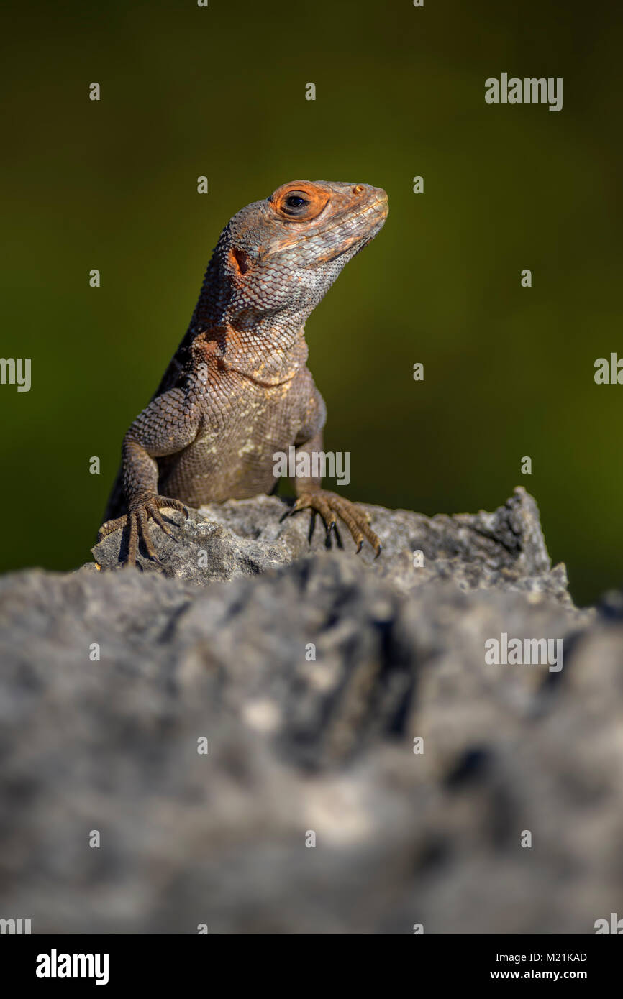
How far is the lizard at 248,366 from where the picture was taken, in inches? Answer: 14.8 in
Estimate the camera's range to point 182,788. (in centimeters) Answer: 20.6 cm
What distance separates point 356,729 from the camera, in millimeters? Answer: 214 mm
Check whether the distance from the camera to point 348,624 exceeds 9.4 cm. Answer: yes
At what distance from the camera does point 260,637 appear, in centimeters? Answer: 22.7 cm
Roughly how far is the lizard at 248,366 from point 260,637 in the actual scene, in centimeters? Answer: 16.0 cm
